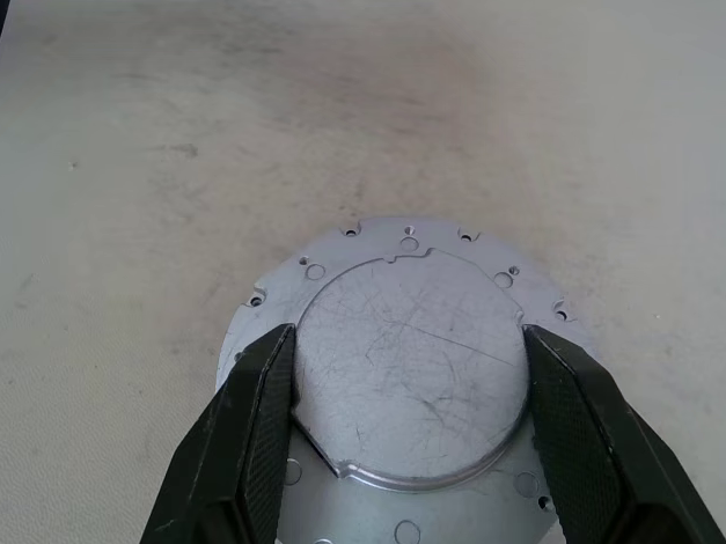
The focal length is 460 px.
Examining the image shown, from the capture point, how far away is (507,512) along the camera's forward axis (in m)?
0.087

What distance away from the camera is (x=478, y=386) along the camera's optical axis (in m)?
0.098

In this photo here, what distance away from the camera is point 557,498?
0.082 m

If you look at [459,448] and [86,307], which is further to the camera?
[86,307]

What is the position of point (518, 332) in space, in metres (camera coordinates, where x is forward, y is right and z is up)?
(0.106, 0.036, -0.014)

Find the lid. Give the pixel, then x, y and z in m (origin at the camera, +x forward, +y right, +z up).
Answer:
(404, 367), at (0.100, 0.009, -0.021)

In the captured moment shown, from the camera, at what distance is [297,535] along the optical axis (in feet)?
0.282

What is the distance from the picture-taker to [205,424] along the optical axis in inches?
2.83

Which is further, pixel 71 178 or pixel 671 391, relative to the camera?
pixel 71 178

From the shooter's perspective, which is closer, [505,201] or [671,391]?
[671,391]

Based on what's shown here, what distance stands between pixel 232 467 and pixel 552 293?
3.37 inches

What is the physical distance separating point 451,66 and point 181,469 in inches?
8.74

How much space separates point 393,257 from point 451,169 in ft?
0.278

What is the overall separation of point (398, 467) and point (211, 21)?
9.77 inches

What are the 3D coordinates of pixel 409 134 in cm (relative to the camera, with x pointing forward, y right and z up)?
(19.8, 2.0, 6.0)

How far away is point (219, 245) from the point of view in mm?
160

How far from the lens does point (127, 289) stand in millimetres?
148

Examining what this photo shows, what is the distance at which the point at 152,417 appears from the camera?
0.125 metres
